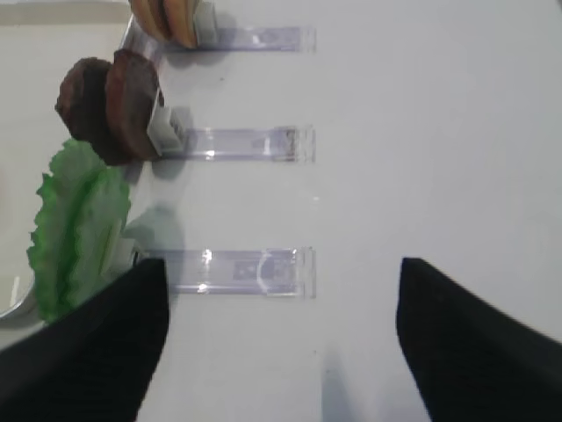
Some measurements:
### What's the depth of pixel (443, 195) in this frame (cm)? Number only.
36

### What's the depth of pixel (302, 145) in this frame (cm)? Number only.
39

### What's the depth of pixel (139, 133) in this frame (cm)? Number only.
34

